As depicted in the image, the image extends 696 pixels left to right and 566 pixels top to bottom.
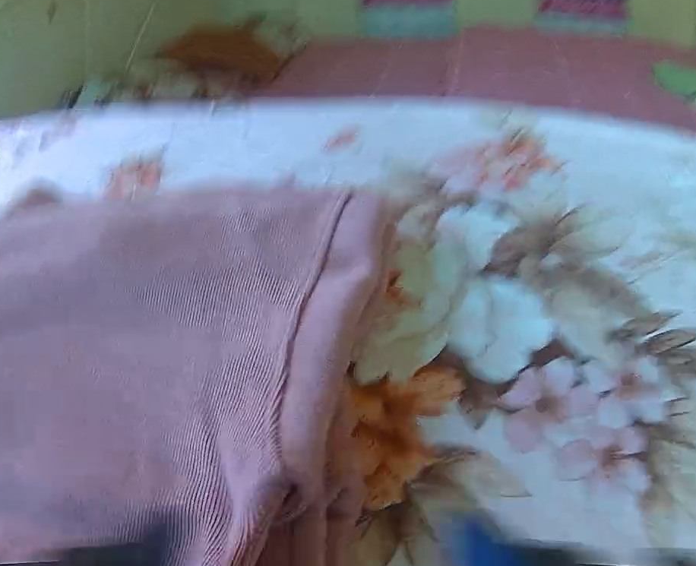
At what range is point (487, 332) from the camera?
9.86 inches

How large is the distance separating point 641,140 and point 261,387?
36.1 cm

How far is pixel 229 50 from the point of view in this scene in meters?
1.594

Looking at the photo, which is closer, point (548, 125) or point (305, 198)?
point (305, 198)

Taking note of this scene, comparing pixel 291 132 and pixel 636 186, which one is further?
pixel 291 132

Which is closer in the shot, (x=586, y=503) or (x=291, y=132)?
(x=586, y=503)

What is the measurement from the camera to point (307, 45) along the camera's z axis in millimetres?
1934

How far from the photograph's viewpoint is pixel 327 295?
0.237m

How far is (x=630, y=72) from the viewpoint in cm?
133.1

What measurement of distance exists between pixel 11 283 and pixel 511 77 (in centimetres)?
128.7

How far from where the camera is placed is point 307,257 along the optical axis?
0.262m

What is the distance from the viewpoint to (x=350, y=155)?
15.91 inches

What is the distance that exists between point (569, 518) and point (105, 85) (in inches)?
55.92

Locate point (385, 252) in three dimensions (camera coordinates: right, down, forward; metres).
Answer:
(0.018, -0.015, 0.274)

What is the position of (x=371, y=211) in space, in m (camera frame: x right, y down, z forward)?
(0.012, -0.036, 0.286)

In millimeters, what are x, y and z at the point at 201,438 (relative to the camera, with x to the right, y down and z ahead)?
(-50, 52, 184)

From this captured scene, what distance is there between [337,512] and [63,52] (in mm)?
1543

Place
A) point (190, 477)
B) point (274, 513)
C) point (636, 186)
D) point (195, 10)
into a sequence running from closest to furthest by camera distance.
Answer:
point (274, 513) → point (190, 477) → point (636, 186) → point (195, 10)

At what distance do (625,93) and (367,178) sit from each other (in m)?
1.128

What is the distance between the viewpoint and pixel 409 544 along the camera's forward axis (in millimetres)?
172

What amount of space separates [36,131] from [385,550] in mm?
569

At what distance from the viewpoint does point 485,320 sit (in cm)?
25.7

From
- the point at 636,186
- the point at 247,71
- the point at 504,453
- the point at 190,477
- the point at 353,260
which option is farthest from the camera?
the point at 247,71
